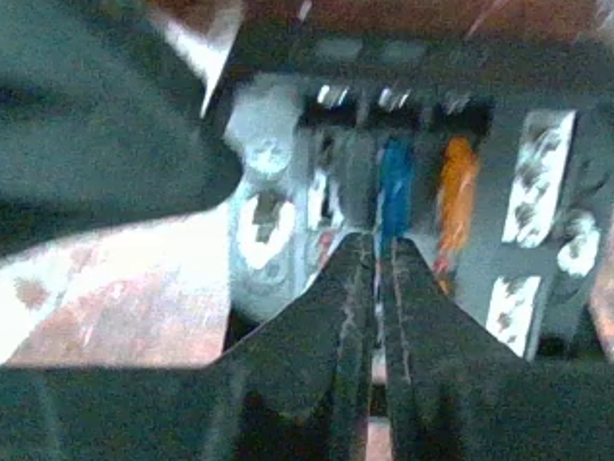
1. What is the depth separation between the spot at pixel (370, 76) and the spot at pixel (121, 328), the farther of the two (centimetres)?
7.5 centimetres
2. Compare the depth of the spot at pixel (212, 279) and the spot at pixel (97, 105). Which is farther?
the spot at pixel (212, 279)
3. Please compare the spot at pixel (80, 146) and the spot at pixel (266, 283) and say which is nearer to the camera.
the spot at pixel (80, 146)
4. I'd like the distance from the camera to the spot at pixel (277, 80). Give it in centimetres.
13.2 centimetres
